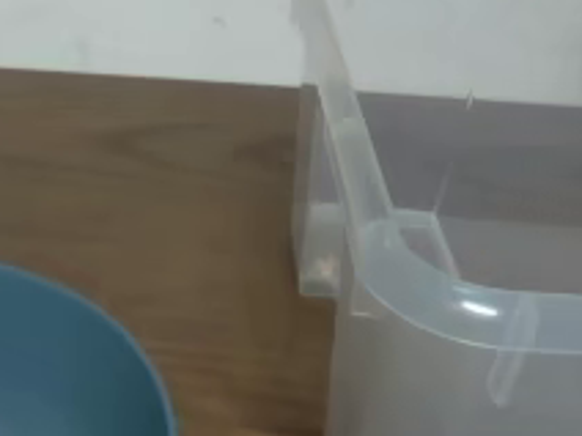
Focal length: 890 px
[request] distance the surface at x=127, y=37 and the surface at x=155, y=193
A) 8.3 centimeters B) 15.9 centimeters
[reply] B
[request] how far away is the surface at x=231, y=28 from the camera in this shot
A) 59.5 centimeters B) 34.5 centimeters
[reply] A
[request] Guess how far the surface at x=155, y=193 is from the lens.
A) 47.8 centimeters B) 13.3 centimeters C) 25.2 centimeters
[reply] A
